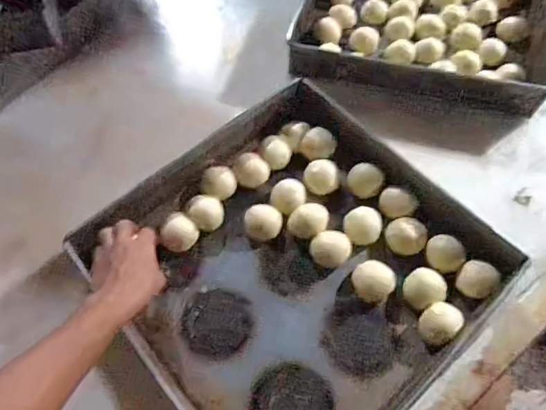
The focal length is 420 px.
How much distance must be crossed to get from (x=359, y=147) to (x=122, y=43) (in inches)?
18.86

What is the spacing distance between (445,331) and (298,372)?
0.594 feet

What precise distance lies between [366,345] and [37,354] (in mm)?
356

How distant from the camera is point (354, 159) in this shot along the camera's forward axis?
2.031 ft

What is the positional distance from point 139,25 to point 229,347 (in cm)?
60.7

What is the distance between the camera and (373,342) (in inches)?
20.26

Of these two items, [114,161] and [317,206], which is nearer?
[317,206]

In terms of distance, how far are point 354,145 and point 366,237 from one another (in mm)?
142

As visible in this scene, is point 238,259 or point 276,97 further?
point 276,97

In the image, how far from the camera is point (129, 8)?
768 mm

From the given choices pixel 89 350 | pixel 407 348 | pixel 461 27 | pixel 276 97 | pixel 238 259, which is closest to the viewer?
pixel 89 350

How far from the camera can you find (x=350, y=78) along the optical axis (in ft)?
2.392

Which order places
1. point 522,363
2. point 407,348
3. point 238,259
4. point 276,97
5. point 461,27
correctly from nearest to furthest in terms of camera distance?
point 407,348 < point 238,259 < point 276,97 < point 461,27 < point 522,363

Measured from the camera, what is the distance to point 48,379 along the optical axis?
34.1cm

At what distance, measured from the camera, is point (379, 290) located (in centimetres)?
53.6

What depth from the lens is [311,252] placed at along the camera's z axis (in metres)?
0.553

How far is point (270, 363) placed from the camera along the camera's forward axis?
0.506 m

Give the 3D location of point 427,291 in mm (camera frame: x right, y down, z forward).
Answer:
(195, 109, 529)

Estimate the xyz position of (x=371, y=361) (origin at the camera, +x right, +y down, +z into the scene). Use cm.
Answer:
(11.9, 18.9, 50.5)

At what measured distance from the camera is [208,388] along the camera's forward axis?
48.6cm

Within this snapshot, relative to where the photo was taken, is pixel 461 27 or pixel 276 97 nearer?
pixel 276 97

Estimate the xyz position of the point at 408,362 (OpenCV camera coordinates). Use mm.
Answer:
(162, 188, 500)

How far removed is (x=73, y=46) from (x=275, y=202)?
43.1cm
